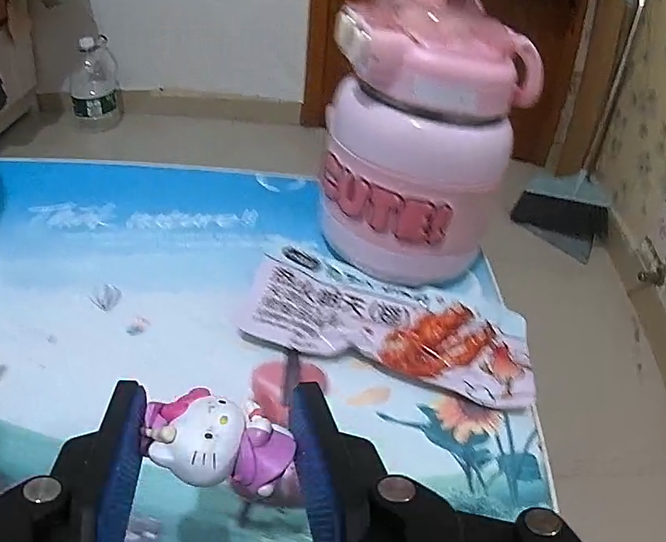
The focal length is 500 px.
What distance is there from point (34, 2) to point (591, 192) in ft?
6.154

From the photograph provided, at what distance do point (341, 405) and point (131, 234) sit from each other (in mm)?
168

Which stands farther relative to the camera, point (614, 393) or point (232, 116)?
point (232, 116)

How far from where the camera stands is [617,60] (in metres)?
1.203

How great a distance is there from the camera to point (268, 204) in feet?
1.099

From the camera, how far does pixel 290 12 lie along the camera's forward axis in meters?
1.415

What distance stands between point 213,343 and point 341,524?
0.171m

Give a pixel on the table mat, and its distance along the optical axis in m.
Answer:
[67,290], 0.244 m

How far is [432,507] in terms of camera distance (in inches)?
3.07

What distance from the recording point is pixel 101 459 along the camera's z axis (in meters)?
0.080

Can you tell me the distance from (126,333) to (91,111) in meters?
1.496

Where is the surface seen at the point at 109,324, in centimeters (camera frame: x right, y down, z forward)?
(-11.1, 2.8, 23.2)

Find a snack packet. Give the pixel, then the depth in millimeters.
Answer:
(385,333), 240 millimeters

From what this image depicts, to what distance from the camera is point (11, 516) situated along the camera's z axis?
0.059 meters

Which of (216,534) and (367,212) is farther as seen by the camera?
(367,212)

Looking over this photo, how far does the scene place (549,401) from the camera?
3.066 feet

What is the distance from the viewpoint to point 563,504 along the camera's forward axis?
767mm

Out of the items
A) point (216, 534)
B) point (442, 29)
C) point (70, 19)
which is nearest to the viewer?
point (216, 534)

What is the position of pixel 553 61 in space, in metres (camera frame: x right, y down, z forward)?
(0.769, -0.667, 1.449)
